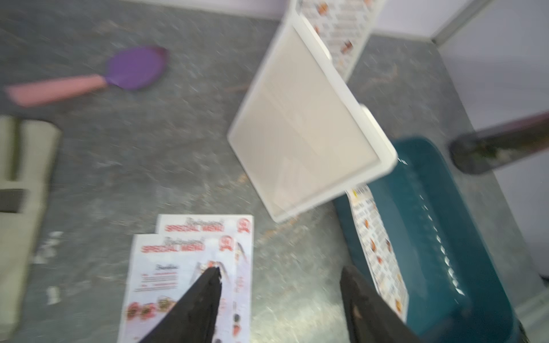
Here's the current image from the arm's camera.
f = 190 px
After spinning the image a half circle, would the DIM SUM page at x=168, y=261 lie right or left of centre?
Right
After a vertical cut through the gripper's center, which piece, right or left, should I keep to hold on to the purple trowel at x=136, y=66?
Left
